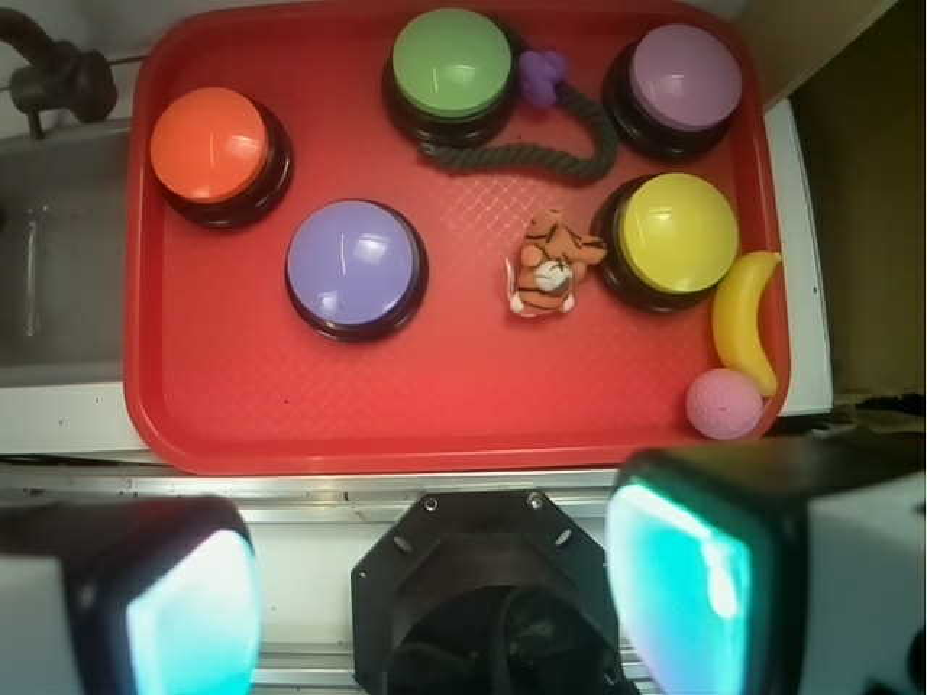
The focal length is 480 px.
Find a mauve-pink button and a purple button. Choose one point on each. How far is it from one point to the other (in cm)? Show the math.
Mauve-pink button: at (684, 77), depth ≈ 27.7 cm
Purple button: at (355, 262), depth ≈ 26.1 cm
Gap in the image plane ≈ 22.8 cm
Depth gap = 27.7 - 26.1 = 1.6 cm
Straight-line distance = √(gap in the image plane² + depth gap²) = √(22.8² + 1.6²) = 22.9 cm
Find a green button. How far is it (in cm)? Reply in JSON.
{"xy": [452, 62], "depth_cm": 27.3}
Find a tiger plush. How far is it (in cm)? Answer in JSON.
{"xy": [549, 265], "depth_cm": 26.2}
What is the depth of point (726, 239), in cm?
26.5
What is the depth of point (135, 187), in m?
0.28
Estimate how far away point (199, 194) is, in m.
0.26
